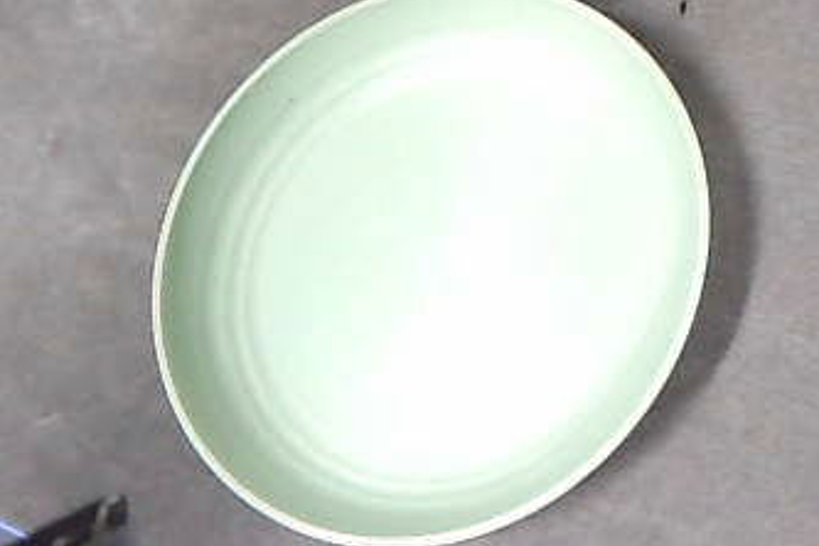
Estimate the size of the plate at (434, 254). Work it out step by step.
Physical size ≈ 19.8 cm
Opposite edges: (263, 516), (599, 12)
Size in the image = √((599 − 263)² + (516 − 12)²) = 606 px
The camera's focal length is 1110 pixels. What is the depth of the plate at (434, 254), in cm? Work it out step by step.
Depth = focal length × physical size ÷ size in the image = 1110 × 19.8 ÷ 606 = 36.3 cm
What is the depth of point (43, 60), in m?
0.473
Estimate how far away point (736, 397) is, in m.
0.345
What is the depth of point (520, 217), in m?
0.380
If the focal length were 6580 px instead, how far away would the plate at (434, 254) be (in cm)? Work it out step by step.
Depth = focal length × physical size ÷ size in the image = 6580 × 19.8 ÷ 606 = 215.0 cm
